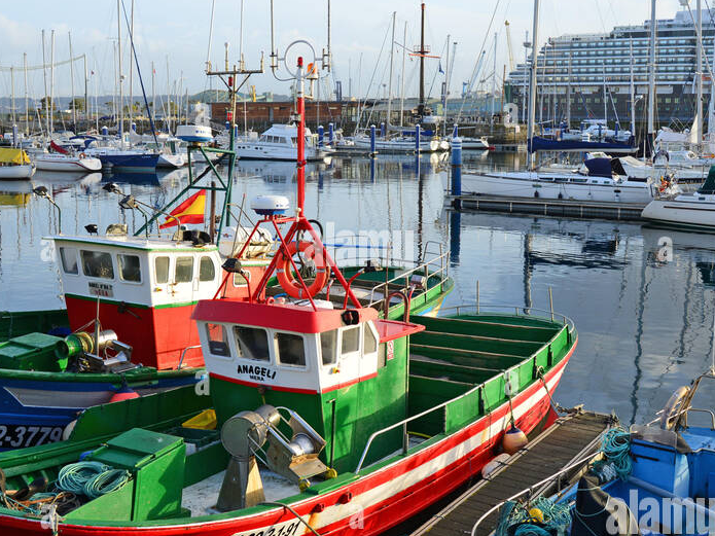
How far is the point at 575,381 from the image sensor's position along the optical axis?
22747 mm

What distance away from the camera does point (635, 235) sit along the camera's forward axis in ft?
168

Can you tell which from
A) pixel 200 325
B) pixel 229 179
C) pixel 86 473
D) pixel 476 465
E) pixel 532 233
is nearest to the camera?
pixel 86 473

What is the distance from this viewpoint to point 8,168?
79.3 m

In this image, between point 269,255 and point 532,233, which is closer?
point 269,255

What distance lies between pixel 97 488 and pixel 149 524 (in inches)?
31.7

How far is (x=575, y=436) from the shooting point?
650 inches

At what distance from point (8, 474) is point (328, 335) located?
4583 mm

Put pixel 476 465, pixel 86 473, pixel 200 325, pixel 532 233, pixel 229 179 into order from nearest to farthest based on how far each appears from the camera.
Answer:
pixel 86 473 < pixel 200 325 < pixel 476 465 < pixel 229 179 < pixel 532 233

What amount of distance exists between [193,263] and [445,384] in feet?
18.2

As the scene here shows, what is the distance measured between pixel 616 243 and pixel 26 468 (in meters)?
41.5

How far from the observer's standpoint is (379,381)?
13406mm

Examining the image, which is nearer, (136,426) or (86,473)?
(86,473)

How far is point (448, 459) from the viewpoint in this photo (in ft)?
46.1

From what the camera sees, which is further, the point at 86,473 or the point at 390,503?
the point at 390,503

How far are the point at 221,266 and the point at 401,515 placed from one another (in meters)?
6.29

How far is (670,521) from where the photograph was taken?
38.9 ft

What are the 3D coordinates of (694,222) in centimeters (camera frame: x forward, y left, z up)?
(5121, -2021, 269)

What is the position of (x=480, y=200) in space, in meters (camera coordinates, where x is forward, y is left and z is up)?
(62.08, -8.95, 4.89)

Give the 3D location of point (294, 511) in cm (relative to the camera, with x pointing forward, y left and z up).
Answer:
(1083, 80, -313)

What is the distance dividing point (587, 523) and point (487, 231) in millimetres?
41283

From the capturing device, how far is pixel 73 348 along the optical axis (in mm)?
15718

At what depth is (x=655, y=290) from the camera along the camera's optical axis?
34.8 metres
